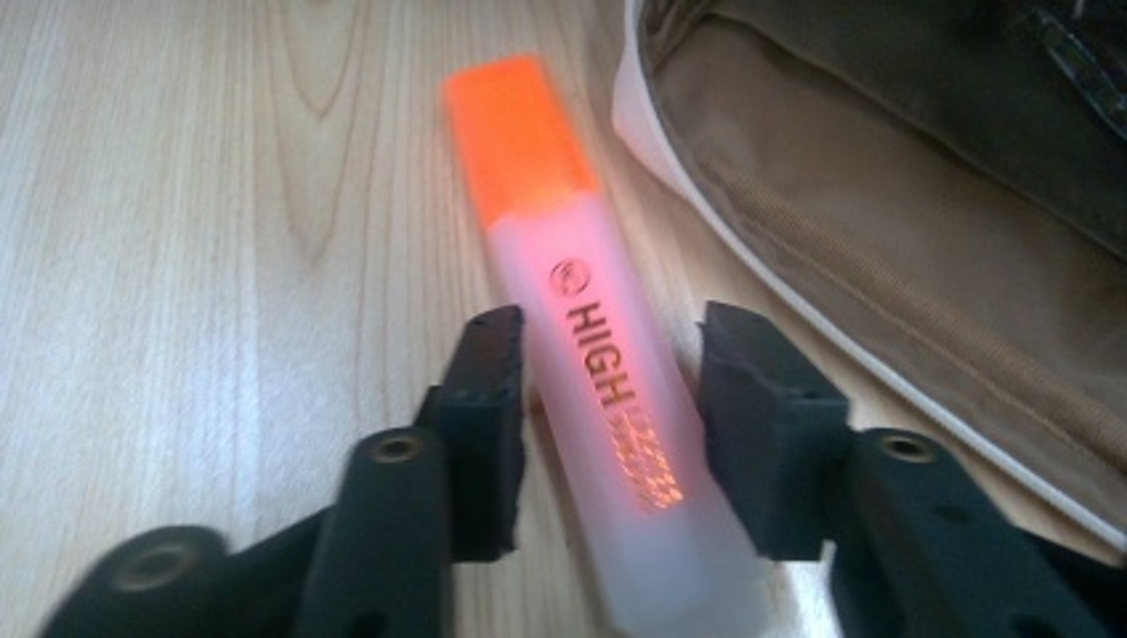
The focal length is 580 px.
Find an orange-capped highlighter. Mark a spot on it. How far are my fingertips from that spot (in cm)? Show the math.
Where the fingertips would meet: at (607, 363), depth ≈ 11.2 cm
Orange-capped highlighter: at (668, 540), depth ≈ 7.8 cm
Ahead = object depth - fingertip depth = 7.8 - 11.2 = -3.4 cm
Right of the fingertips ≈ 0.5 cm
Down from the fingertips ≈ 2.1 cm
Straight-line distance = √(ahead² + right² + down²) = √((-3.4)² + 0.5² + 2.1²) = 4.0 cm
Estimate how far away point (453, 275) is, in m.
0.12
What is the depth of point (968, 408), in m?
0.10
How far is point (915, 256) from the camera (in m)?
0.11
